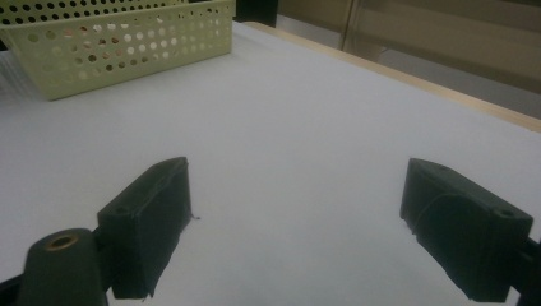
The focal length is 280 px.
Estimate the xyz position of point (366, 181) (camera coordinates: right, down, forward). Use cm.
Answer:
(8.4, 2.5, 24.0)

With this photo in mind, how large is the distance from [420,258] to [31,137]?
347mm

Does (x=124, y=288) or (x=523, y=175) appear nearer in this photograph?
(x=124, y=288)

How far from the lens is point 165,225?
77mm

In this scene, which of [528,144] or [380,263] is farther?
[528,144]

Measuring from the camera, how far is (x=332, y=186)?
0.233 meters

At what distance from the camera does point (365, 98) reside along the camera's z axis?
363 mm

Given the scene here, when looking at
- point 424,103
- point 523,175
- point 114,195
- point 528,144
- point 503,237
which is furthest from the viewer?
point 424,103

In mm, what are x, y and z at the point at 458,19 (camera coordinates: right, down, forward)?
(927, -657, 1353)

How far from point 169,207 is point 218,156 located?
0.579 ft

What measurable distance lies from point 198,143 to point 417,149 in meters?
0.220

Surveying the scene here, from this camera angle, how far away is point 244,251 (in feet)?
0.598

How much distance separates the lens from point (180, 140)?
268mm

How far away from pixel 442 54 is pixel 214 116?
1.593 m

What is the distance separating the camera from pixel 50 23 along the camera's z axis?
0.904ft

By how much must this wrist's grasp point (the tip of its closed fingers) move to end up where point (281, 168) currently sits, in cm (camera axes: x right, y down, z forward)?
(0.1, 0.7, 13.4)

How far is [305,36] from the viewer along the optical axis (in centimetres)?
194.7

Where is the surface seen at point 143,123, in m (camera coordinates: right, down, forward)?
(-0.132, -0.031, 0.289)

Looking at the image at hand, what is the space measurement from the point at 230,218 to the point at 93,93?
253 mm

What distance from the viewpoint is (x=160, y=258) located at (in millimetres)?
74

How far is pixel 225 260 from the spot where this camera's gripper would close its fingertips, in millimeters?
97

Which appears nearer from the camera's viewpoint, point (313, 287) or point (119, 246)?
point (119, 246)

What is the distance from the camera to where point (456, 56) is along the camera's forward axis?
4.684ft

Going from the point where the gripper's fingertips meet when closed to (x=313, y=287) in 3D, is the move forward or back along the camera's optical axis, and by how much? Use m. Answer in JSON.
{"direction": "forward", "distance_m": 0.054}

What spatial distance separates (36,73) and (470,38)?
1.701 metres

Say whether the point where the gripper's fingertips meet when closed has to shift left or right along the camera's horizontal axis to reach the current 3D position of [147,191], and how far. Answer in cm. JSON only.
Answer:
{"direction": "left", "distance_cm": 4.1}

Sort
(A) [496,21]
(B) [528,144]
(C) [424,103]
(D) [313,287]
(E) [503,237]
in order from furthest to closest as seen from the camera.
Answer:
(A) [496,21] > (C) [424,103] > (B) [528,144] > (D) [313,287] > (E) [503,237]
